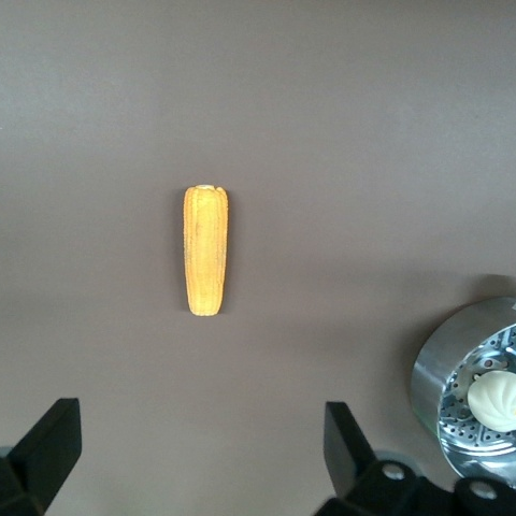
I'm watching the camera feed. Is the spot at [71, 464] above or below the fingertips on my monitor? Below
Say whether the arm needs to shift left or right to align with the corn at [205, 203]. Left
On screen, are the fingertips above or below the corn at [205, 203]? Below
